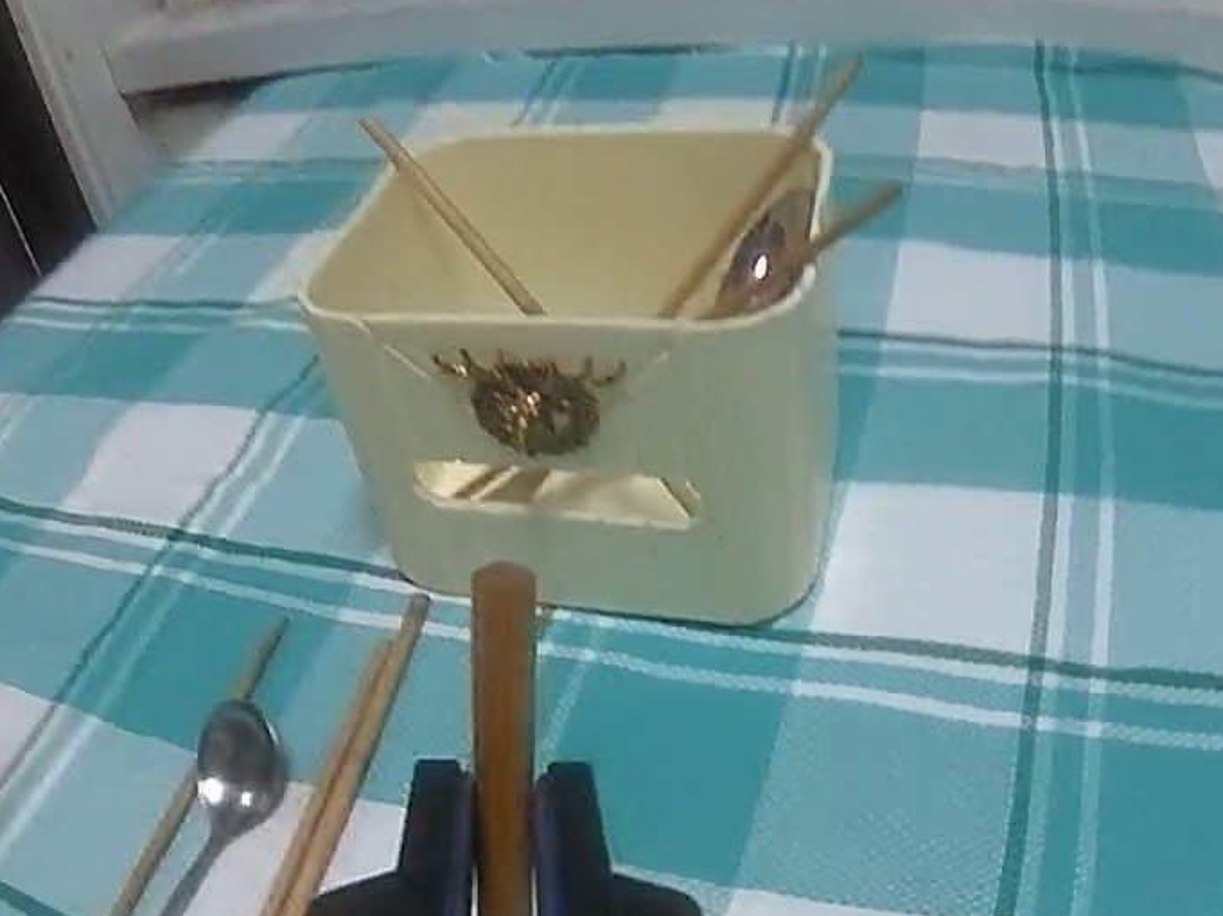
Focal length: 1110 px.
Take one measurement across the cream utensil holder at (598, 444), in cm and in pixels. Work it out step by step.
Physical size ≈ 17.5 cm
Edges: (569, 130), (569, 604)
Apparent size = 604 - 130 = 474 px
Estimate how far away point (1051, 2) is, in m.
0.606
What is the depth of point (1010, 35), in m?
0.631
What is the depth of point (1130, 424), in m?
0.391
